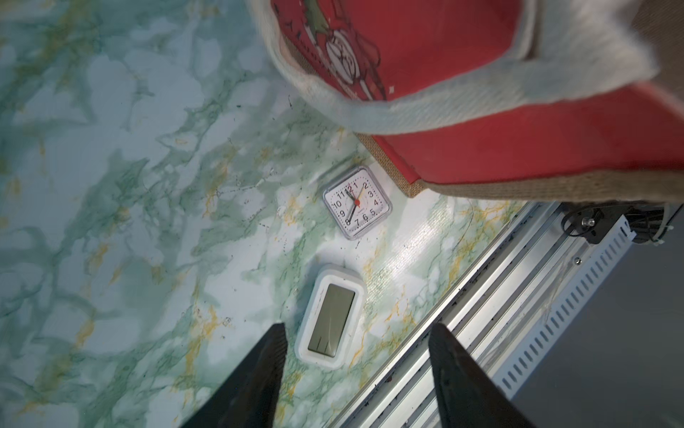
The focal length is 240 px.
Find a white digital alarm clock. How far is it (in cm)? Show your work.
Location: (338, 296)
Edge pixels: (306, 309), (357, 326)
Apparent size = sqrt((357 - 306)**2 + (326 - 309)**2) = 54 px
Real size ~ 5.4 cm
Distance from the camera = focal length * real size / apparent size = 240 * 5.4 / 54 = 24.0 cm
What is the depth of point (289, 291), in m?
0.26
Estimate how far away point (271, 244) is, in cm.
25.8
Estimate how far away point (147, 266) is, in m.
0.24
